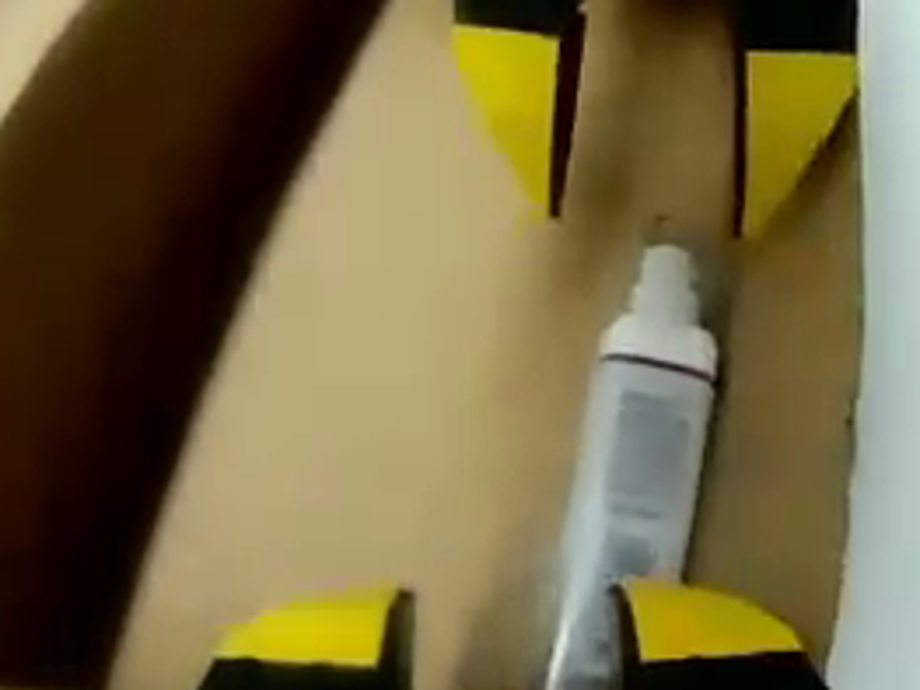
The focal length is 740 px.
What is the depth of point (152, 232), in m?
0.16
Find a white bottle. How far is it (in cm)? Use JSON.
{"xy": [645, 425], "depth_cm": 15.4}
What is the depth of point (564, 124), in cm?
14.6
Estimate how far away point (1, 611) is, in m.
0.12
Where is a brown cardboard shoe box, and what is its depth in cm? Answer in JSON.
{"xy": [155, 316], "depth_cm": 17.0}
